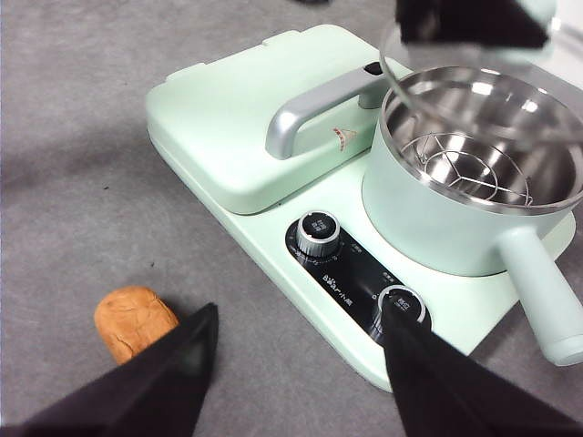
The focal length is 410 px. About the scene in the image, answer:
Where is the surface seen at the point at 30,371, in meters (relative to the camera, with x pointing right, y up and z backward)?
(-0.203, -0.117, -0.311)

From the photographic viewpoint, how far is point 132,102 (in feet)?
1.704

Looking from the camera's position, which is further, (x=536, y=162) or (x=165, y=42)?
(x=165, y=42)

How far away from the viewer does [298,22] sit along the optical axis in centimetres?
67.9

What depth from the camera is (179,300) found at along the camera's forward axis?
0.356 m

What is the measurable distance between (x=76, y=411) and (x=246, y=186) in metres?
0.264

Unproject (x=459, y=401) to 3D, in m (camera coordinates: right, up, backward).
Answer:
(0.029, -0.033, -0.073)

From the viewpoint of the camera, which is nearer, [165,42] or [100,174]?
[100,174]

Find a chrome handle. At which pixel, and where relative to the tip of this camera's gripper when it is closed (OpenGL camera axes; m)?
(318, 108), offset (0.015, 0.117, -0.209)

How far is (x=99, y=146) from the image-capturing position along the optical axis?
0.467 meters

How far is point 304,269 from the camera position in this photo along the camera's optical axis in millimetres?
318

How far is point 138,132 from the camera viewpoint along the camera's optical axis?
48.6cm

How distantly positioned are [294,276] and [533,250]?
0.163 metres

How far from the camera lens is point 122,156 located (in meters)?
0.460

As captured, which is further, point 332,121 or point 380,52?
point 380,52

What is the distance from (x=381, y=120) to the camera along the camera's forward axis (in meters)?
0.306

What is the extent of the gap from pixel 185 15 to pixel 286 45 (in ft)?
0.961

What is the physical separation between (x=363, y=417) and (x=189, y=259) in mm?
201
